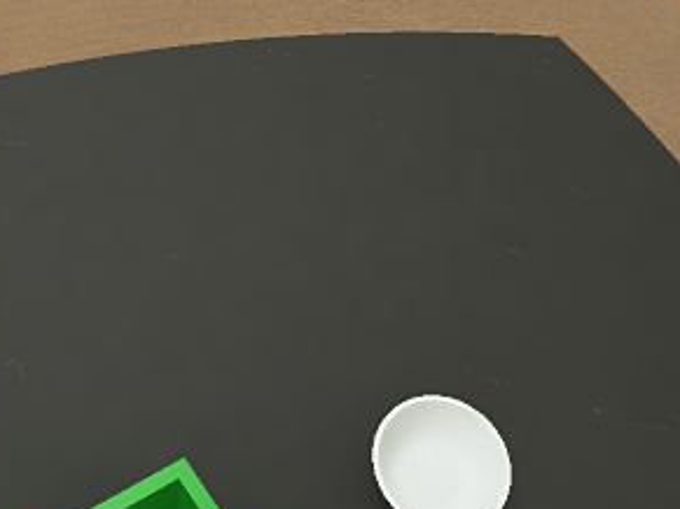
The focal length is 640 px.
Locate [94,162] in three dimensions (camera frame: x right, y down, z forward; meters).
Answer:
(-0.192, -0.078, 0.485)

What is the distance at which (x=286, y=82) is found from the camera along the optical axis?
1.990 ft

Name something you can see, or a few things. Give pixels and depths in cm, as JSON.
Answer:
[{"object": "bowl", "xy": [442, 465], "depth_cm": 37.6}]

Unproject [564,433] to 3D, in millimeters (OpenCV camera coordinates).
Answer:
(158, 117, 417)

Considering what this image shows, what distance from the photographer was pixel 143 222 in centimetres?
45.4

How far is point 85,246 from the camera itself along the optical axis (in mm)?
429

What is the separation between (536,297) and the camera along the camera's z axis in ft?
1.619

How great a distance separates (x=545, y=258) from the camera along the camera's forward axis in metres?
0.526

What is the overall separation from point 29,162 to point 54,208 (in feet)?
0.202

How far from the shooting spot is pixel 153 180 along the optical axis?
484 millimetres

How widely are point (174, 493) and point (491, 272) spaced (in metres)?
0.306

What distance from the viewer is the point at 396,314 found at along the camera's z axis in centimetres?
44.9

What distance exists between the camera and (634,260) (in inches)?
21.96
